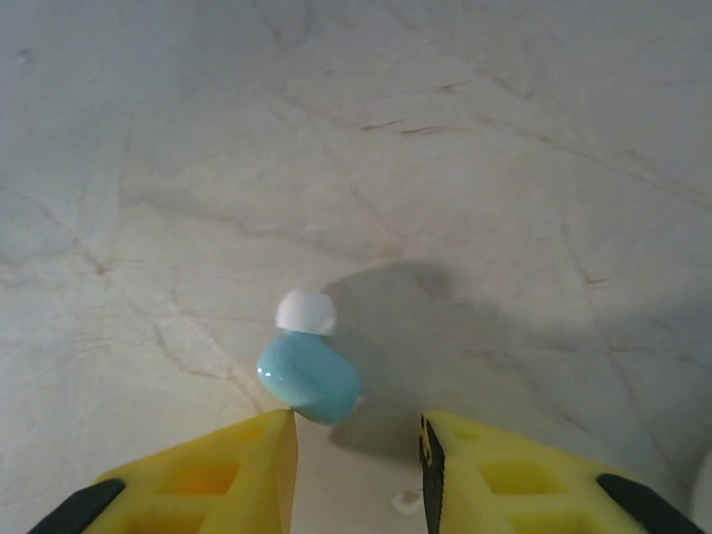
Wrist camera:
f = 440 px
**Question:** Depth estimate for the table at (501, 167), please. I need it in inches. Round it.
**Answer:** 4 in.

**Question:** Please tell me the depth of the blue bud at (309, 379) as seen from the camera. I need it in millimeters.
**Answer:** 89 mm.

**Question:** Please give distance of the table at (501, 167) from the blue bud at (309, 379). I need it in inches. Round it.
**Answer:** 2 in.

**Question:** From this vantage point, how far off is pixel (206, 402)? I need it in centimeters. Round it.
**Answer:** 10 cm.

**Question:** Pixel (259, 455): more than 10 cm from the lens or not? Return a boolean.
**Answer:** False

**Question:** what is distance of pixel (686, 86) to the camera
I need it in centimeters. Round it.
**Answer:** 9 cm.

